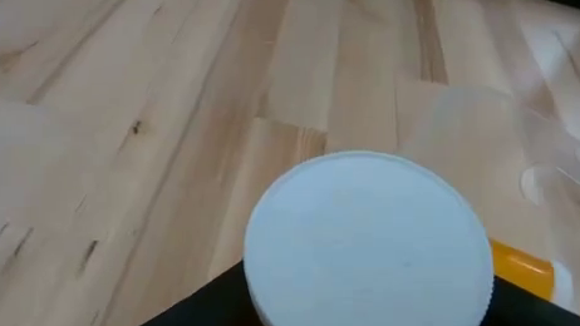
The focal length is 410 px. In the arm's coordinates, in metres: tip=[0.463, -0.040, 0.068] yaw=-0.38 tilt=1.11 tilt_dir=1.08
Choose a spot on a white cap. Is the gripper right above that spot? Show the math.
White cap: pixel (369, 261)
Where the gripper would land: (353, 267)
Offset right in the image ≈ -0.007 m, ignoring height (the point only appears right of the landing spot because of the viewpoint)
Offset up in the image ≈ -0.019 m
Image right, in the arm's axes = (cos(yaw), sin(yaw)) = (cos(-0.38), sin(-0.38)) = (0.929, -0.371)
Image up, in the arm's axes = (-sin(yaw), cos(yaw)) = (0.371, 0.929)
Move = offset right × image right + offset up × image up = -0.007 × (0.929, -0.371) + (-0.019) × (0.371, 0.929) = (-0.014, -0.015) m
New position = tip + move = (0.463, -0.040) + (-0.014, -0.015) = (0.449, -0.055) m
Length of the move = √((-0.014)² + (-0.015)²) = 0.021 m
Lined up (within 0.02 m)? 0.021 ≥ 0.02, so no
